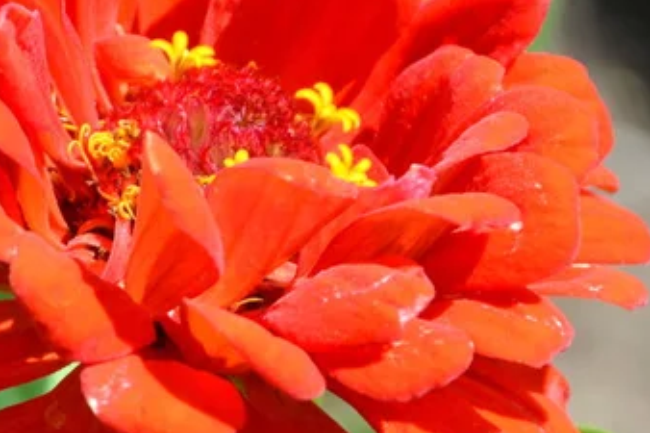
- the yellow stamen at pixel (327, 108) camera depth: 9 inches
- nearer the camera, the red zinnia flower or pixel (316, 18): the red zinnia flower
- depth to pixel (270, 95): 10 inches
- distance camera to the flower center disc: 9 inches
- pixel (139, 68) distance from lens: 9 inches
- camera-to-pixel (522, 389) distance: 8 inches
